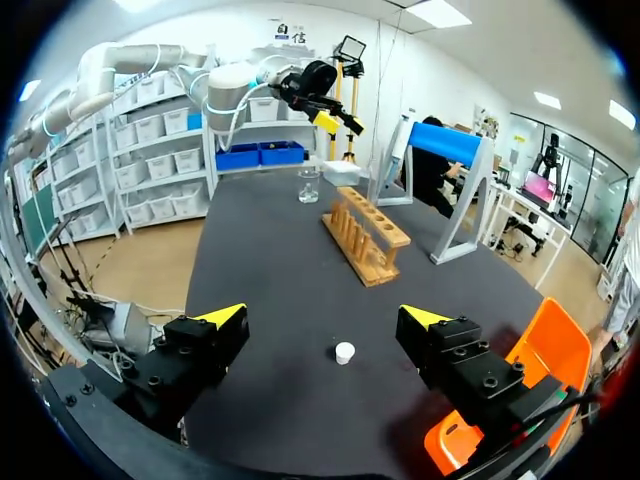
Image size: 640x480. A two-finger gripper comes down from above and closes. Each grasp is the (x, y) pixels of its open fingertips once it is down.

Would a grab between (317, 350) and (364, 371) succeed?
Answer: Yes

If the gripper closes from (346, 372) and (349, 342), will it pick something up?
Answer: Yes

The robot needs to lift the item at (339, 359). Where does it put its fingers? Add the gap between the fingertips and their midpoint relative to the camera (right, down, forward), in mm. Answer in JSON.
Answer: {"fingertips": [[326, 355], [360, 357]], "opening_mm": 42, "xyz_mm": [23, 148, 225]}

